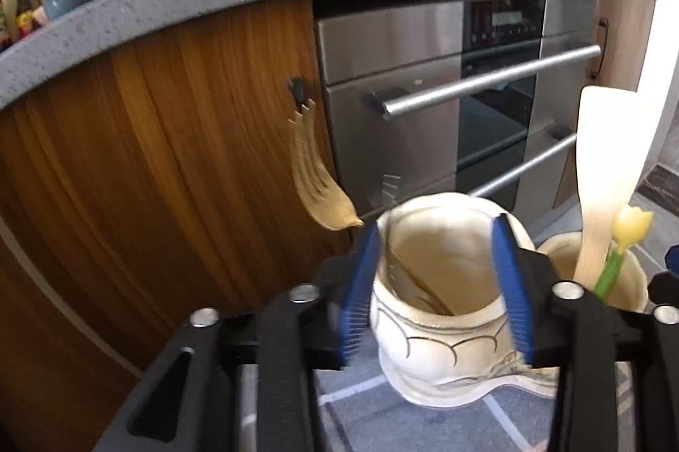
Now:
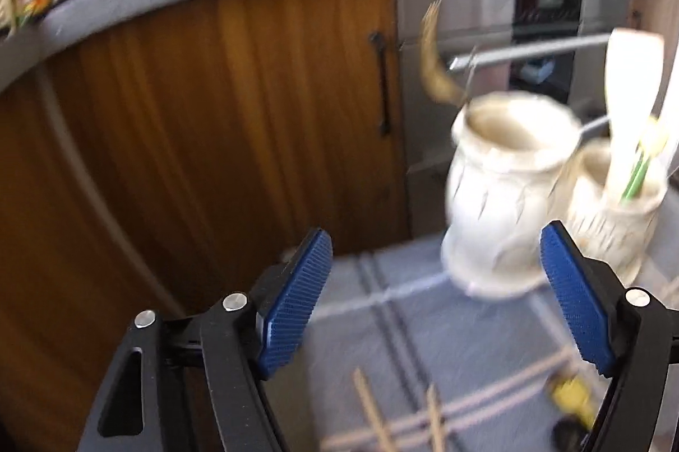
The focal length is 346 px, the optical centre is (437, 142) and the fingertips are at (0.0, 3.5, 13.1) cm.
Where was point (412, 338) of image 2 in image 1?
[354, 448]
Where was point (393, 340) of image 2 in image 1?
[333, 451]
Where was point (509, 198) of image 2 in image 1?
[438, 350]
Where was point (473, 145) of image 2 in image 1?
[389, 290]
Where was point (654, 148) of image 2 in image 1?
[627, 238]
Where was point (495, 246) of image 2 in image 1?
[432, 380]
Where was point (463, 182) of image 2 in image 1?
[381, 321]
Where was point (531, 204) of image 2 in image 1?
[467, 354]
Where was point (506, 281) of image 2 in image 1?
[453, 393]
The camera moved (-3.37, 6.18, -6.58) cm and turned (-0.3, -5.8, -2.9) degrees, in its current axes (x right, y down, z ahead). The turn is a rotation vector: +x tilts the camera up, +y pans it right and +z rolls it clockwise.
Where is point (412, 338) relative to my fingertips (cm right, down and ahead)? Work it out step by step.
In image 1: (354, 448)
Lens distortion: too large to triangulate
Estimated depth ~ 24.5 cm
Right of the camera ~ -2.0 cm
Down from the camera ~ 15.7 cm
Offset = (right, down, depth) - fingertips = (-2.0, 15.7, 24.5) - (0.0, 3.5, 13.1) = (-2.0, 12.2, 11.4) cm
Between the fingers? no
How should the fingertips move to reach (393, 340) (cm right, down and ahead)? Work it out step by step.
In image 1: (333, 451)
Lens distortion: too large to triangulate
Estimated depth ~ 24.2 cm
Right of the camera ~ -3.5 cm
Down from the camera ~ 15.9 cm
Offset = (right, down, depth) - fingertips = (-3.5, 15.9, 24.2) - (0.0, 3.5, 13.1) = (-3.5, 12.4, 11.1) cm
Between the fingers? no
